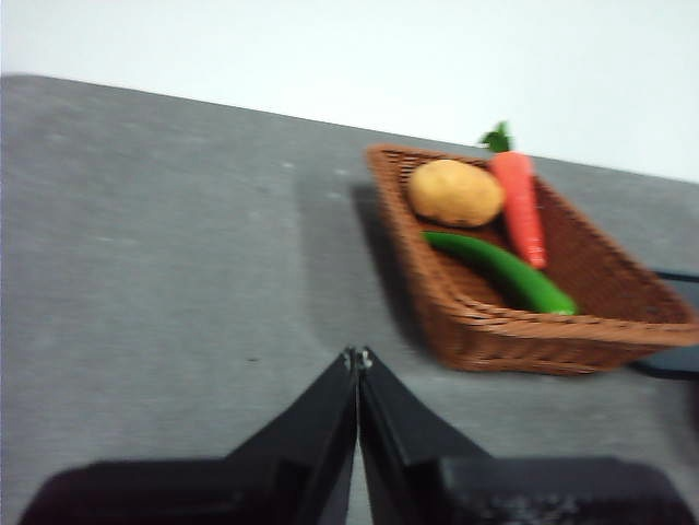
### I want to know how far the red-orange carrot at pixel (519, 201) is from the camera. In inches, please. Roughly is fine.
19 in

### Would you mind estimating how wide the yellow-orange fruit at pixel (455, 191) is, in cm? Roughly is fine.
6 cm

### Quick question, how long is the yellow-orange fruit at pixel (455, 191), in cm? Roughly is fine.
9 cm

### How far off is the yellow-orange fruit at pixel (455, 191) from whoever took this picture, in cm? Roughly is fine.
46 cm

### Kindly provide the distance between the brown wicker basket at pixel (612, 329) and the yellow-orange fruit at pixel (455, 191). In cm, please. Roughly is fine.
20 cm

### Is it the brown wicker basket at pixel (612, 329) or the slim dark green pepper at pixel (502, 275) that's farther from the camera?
the slim dark green pepper

